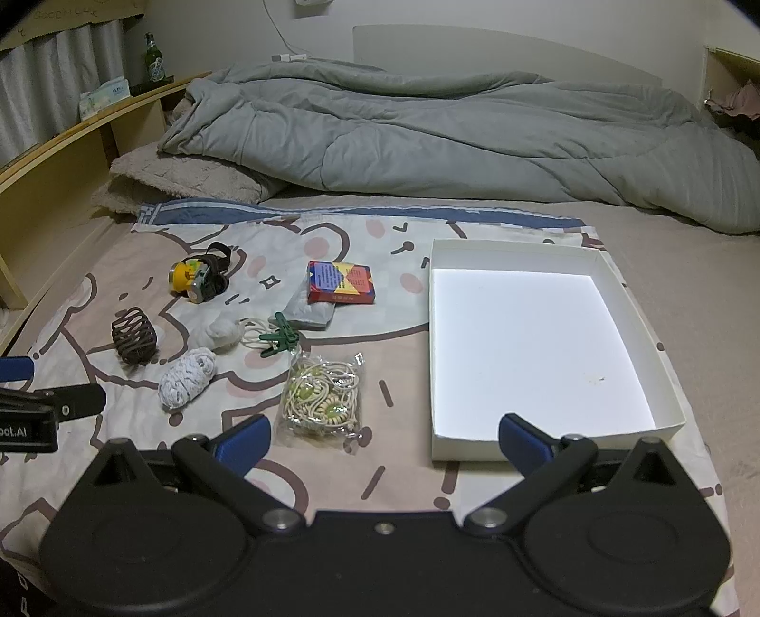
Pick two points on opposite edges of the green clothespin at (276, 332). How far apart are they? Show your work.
Physical span ≈ 4.4 cm
Edge pixels: (258, 338), (292, 328)
Span in the image = √((292 − 258)² + (338 − 328)²) = 35 px
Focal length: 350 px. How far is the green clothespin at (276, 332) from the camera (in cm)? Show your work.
Distance = focal length × physical span / span in the image = 350 × 4.4 / 35 = 44.0 cm
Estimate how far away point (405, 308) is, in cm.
47.5
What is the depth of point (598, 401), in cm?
34.1
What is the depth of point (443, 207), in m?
0.665
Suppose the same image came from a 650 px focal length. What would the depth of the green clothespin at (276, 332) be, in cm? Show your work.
Distance = focal length × physical span / span in the image = 650 × 4.4 / 35 = 81.7 cm
